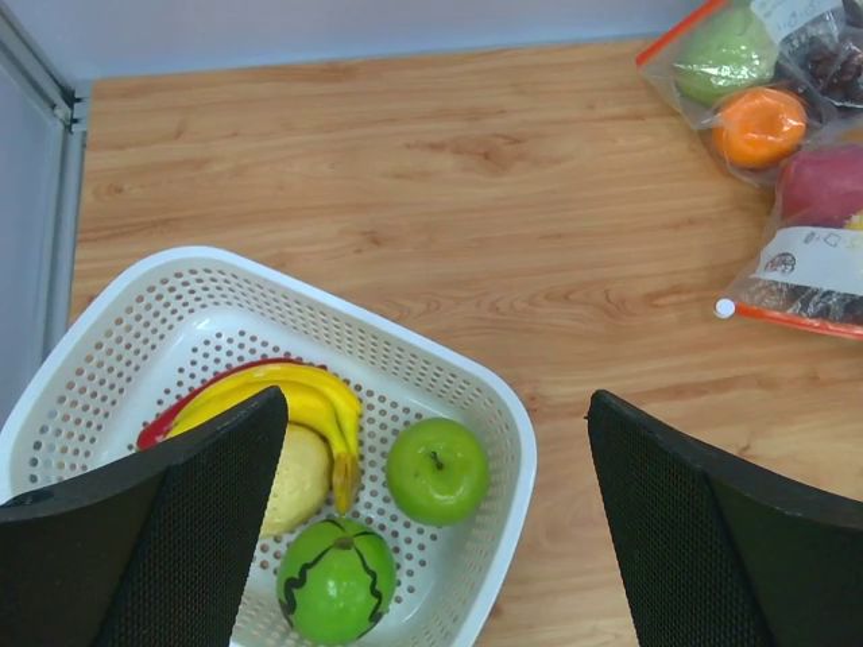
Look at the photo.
If the yellow fruit at pixel 301,484 were pushed straight away from the white label at pixel 811,256, which way would it move from the camera's view, right or left?
left
In pixel coordinates where y counts downward from the top row, which of the yellow fruit at pixel 301,484 or the white label at pixel 811,256 has the smaller y value?
the white label
Seen from behind a backlit sign showing this photo, does the yellow fruit at pixel 301,484 appear to the right or left of the white label at pixel 811,256?
right
